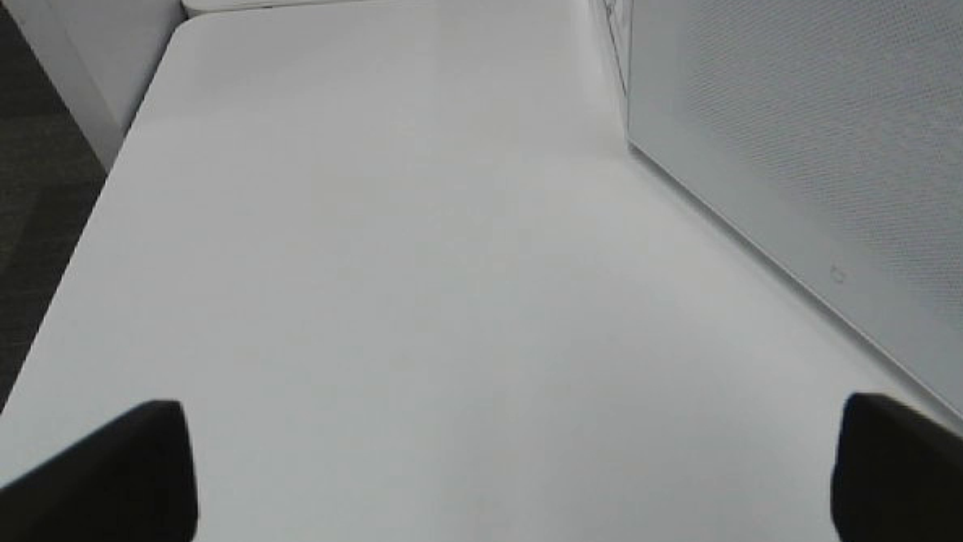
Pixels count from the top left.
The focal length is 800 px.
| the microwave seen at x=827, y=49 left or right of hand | Right |
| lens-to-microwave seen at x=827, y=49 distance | 35 cm |
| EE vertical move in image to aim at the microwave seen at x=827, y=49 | Up |
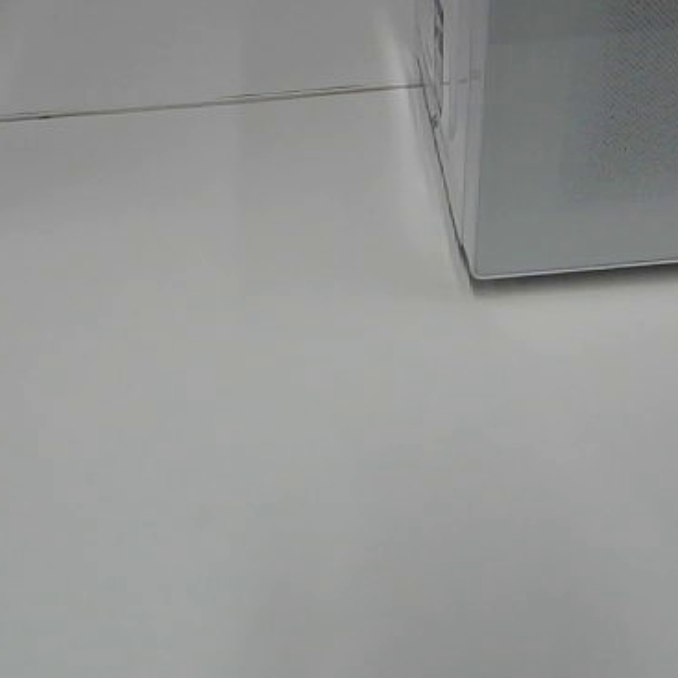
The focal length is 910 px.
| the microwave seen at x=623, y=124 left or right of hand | Right |
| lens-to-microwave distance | 45 cm |
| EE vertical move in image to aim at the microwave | Up |
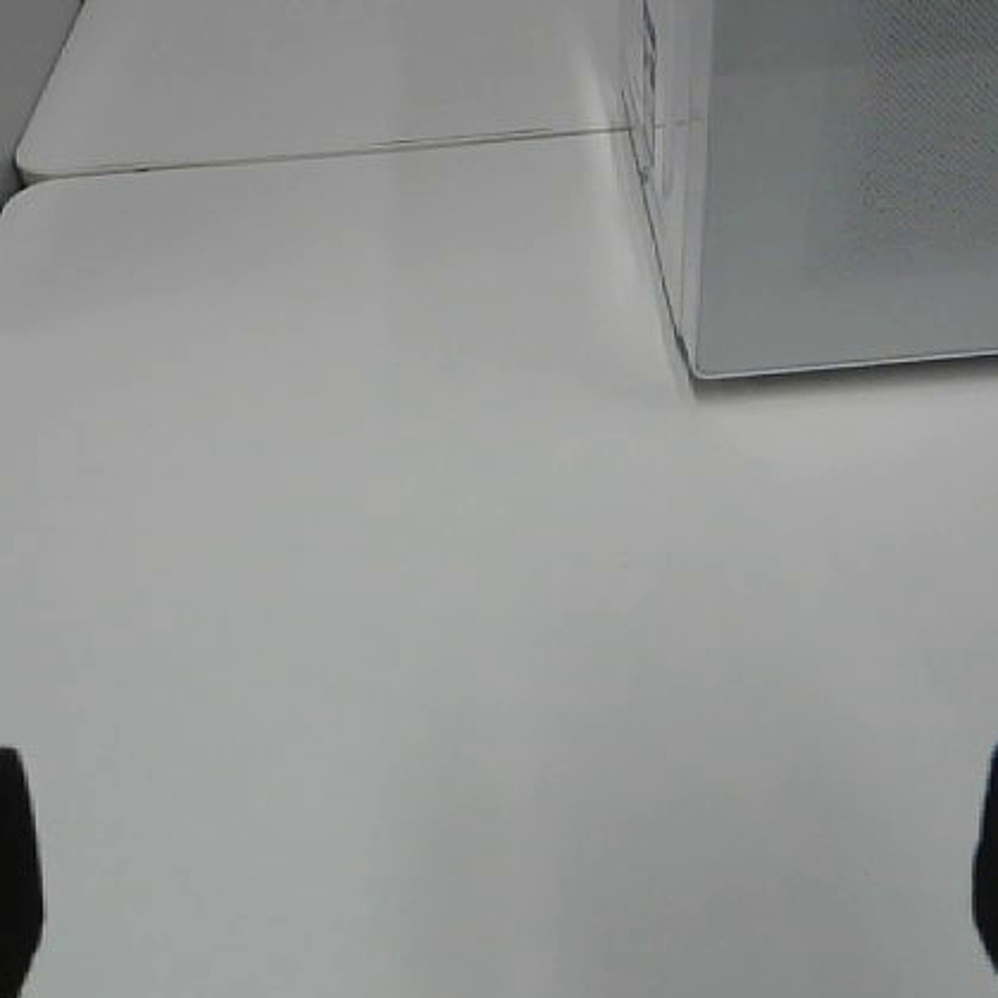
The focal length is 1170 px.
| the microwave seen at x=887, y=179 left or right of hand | Right |
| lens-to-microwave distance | 45 cm |
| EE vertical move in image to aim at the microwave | Up |
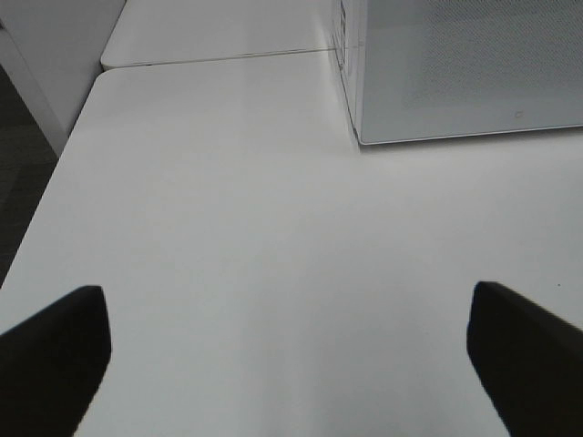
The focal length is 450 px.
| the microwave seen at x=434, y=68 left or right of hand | Right |
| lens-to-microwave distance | 45 cm |
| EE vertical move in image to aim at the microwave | Up |
